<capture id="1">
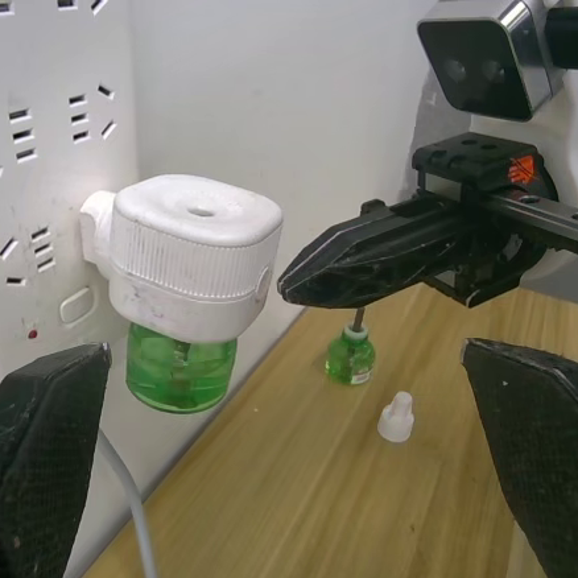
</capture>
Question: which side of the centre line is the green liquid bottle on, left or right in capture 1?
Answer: left

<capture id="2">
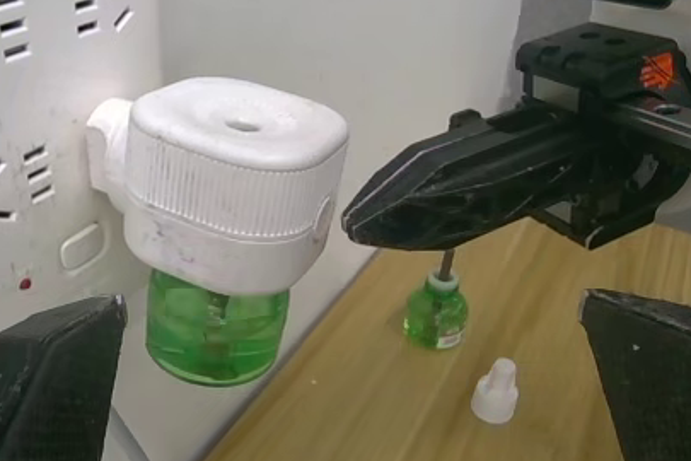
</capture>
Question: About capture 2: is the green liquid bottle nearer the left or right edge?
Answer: left

